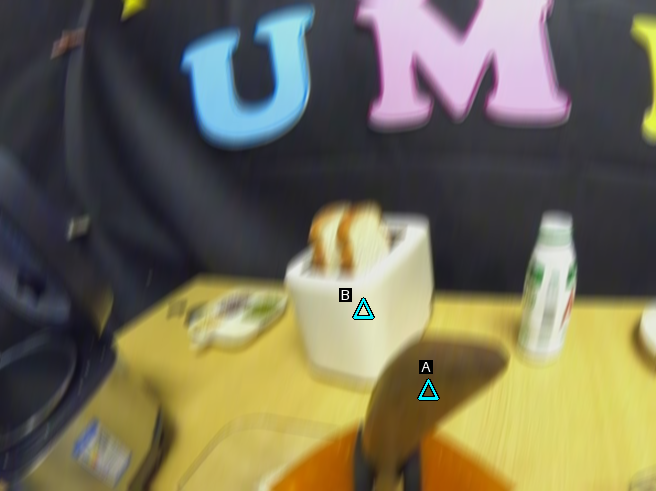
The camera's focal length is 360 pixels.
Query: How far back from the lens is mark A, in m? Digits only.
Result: 0.079
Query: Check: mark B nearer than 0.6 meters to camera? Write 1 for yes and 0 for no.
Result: 1
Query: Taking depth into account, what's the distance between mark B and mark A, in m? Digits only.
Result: 0.282
